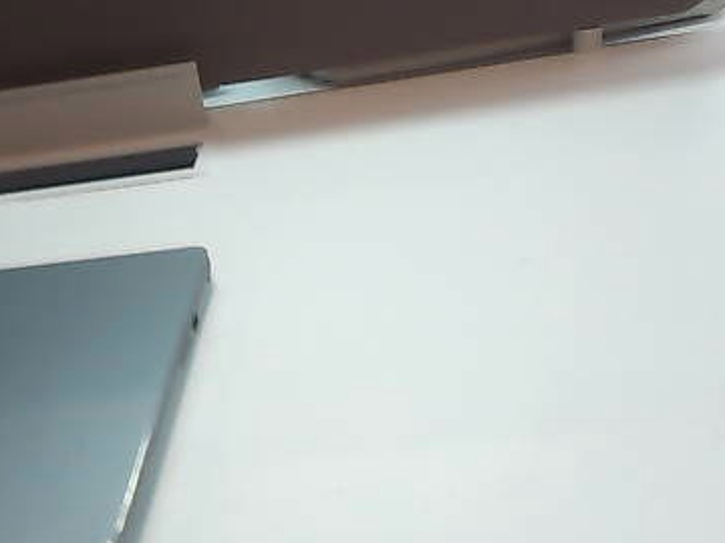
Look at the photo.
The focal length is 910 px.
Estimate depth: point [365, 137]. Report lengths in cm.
approx. 68.0 centimetres
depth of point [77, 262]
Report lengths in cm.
approx. 50.7 centimetres
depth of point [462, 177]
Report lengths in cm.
approx. 59.0 centimetres
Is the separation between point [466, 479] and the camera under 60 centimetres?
yep
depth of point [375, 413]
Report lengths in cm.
approx. 38.9 centimetres
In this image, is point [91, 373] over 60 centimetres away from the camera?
nope
